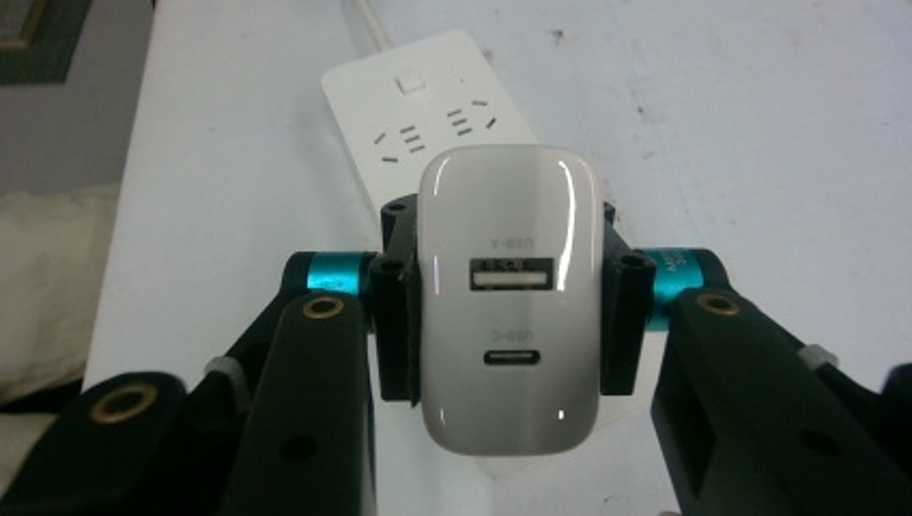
**Question:** Let me know whether the white charger exceeds 70 millimetres in width. True or false?
**Answer:** false

**Question:** The white charger, length end to end?
**Answer:** Roughly 61 millimetres at its longest.

**Question:** At what distance from the camera does the white charger appear?
**Answer:** Its depth is about 90 millimetres.

